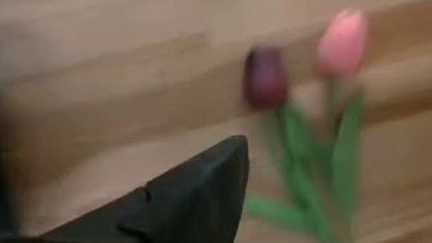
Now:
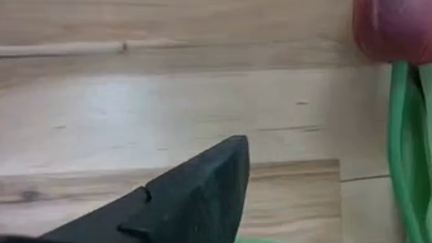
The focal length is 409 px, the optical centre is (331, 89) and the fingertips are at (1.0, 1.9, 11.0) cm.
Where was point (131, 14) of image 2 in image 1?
[143, 113]
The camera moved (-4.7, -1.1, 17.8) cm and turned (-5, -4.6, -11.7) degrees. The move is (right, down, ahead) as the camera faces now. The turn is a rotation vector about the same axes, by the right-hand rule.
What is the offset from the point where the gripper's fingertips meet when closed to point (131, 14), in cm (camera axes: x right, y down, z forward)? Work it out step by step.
Match in image 1: (143, 113)
Lens distortion: small
Without the rotation = (143, 113) rotated by (5, 4.6, 11.7) degrees = (183, 43)
Shift in x = 183 - 131 = 52 px
Pixels from centre = 183 - 331 = -148 px
Depth = (focal length * move right - pixels from centre * move ahead) / shift = (409 * (-4.7) - (-148) * 17.8) / 52 = (-1922.3 - (-2634.4)) / 52 = 712.1 / 52 = 13.7 cm
Right of the camera = (x - centre x) * depth / focal length = (131 - 331) * 13.7 / 409 = -6.7 cm
Down from the camera = (y - centre y) * depth / focal length = (14 - 89) * 13.7 / 409 = -2.5 cm
From the fingertips = (right, down, depth) - fingertips = (-6.7, -2.5, 13.7) - (1.0, 1.9, 11.0) = (-7.7, -4.4, 2.7) cm
Between the fingers? no
